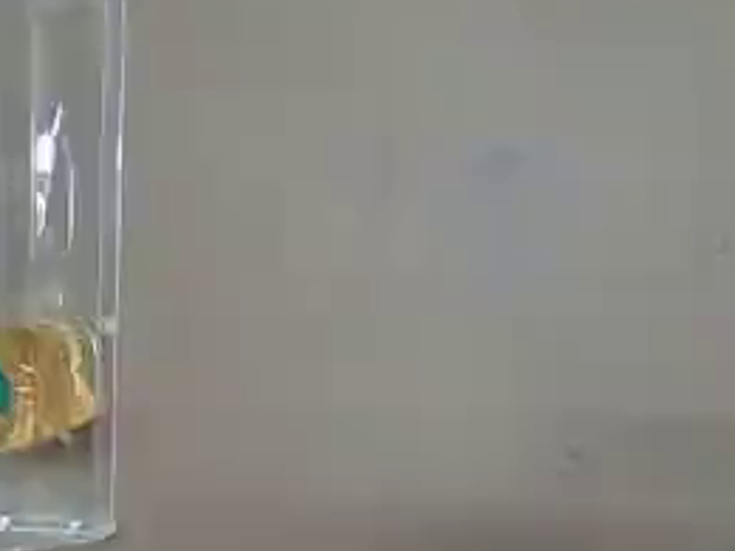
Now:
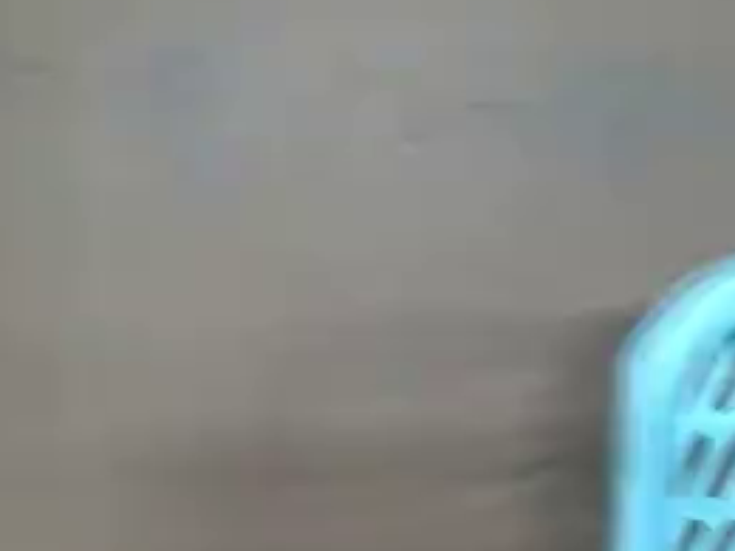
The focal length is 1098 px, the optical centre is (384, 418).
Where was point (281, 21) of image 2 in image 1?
[598, 132]
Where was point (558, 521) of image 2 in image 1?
out of view
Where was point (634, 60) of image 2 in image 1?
out of view
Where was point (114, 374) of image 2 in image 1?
[396, 454]
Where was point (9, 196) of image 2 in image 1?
[318, 275]
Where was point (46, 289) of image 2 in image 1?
[341, 366]
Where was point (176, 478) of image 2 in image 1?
out of view
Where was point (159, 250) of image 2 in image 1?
[455, 338]
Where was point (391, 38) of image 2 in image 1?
[703, 156]
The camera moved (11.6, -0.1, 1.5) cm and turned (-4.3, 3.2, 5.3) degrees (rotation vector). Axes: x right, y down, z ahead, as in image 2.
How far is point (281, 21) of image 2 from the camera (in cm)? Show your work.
Match in image 1: (598, 132)
Lens distortion: small
Without the rotation = (598, 132) rotated by (4.3, -3.2, -5.3) degrees = (508, 29)
Disparity in x = 508 - 281 = 227 px
Pixels from centre = 508 - 384 = 124 px
Depth = (focal length × move right - pixels from centre × move ahead) / disparity = (1098 × 11.6 - 124 × 1.5) / 227 = (12736.8 - 186) / 227 = 12550.8 / 227 = 55.3 cm
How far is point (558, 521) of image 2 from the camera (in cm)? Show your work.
Match in image 1: out of view, so can't triangulate
Estimated depth ≈ 59.7 cm
